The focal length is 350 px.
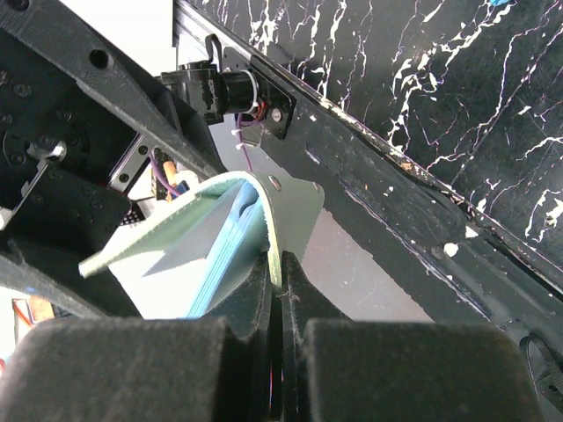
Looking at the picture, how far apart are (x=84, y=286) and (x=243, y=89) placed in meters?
0.416

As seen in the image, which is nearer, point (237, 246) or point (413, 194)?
point (237, 246)

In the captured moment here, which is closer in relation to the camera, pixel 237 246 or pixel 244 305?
pixel 244 305

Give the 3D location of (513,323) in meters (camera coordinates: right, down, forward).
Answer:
(0.216, 0.102, 0.319)

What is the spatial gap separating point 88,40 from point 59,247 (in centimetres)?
10.3

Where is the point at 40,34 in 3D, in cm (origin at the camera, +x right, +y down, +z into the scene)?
(-9.6, -7.2, 13.6)

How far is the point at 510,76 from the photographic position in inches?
10.54

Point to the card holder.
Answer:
(220,233)

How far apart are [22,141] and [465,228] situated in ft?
1.156

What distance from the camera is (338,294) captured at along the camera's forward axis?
51.8cm

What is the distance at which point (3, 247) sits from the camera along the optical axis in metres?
0.150

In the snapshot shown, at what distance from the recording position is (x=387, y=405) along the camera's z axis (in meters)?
0.029

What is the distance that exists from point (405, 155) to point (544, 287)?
17.2cm

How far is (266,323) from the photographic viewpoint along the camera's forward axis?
0.244ft

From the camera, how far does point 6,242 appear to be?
0.155 meters

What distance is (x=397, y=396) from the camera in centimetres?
2.9

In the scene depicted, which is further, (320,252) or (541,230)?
(320,252)

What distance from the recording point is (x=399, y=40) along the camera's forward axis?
0.334 m
